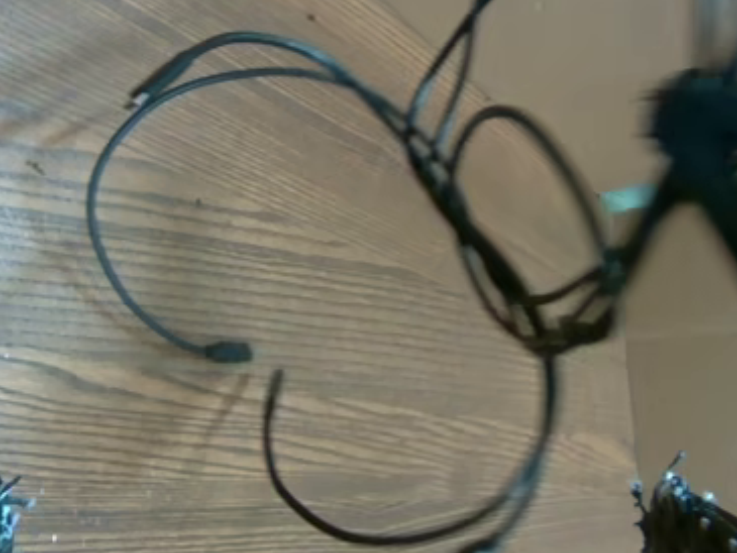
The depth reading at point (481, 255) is 697 millimetres.
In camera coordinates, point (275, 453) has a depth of 418 millimetres.
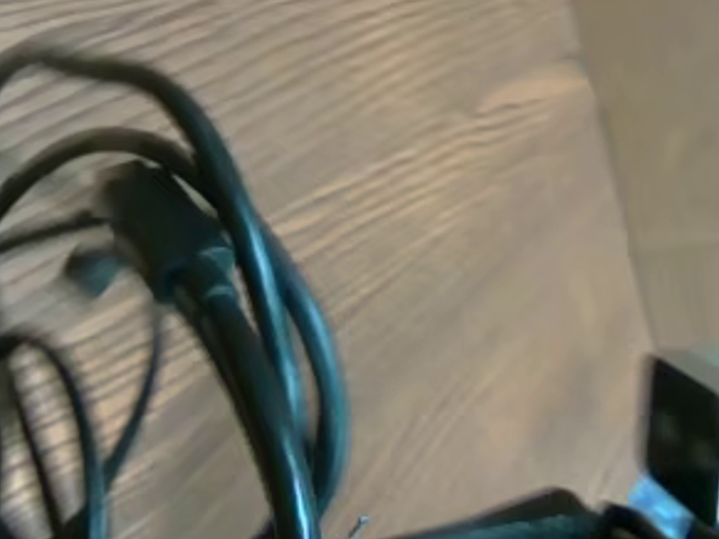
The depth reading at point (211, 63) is 418 millimetres.
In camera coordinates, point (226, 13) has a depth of 431 millimetres.
